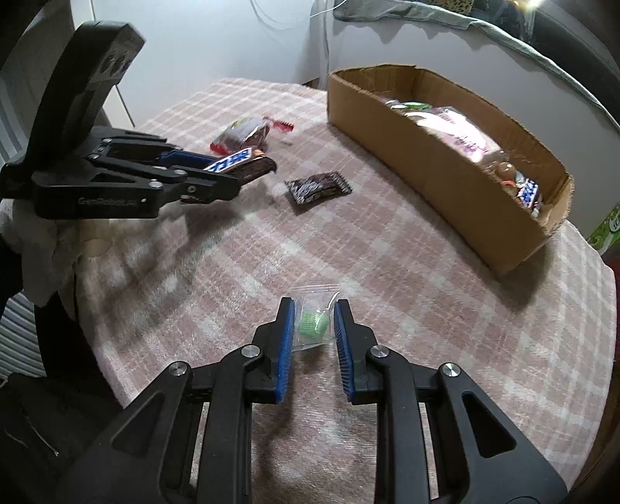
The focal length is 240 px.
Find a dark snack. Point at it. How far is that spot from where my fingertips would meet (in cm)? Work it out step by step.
Where the fingertips would meet: pixel (312, 310), depth ≈ 12.9 cm
Dark snack: pixel (319, 186), depth ≈ 18.6 cm
Ahead = object depth - fingertip depth = 18.6 - 12.9 = 5.7 cm
Right of the fingertips ≈ 0.6 cm
Down from the fingertips ≈ -8.3 cm
Distance = √(ahead² + right² + down²) = √(5.7² + 0.6² + (-8.3)²) = 10.1 cm
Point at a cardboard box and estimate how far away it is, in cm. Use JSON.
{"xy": [500, 230], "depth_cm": 12.5}
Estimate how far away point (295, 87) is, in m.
0.32
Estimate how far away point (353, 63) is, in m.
0.58
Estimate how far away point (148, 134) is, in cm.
15.9
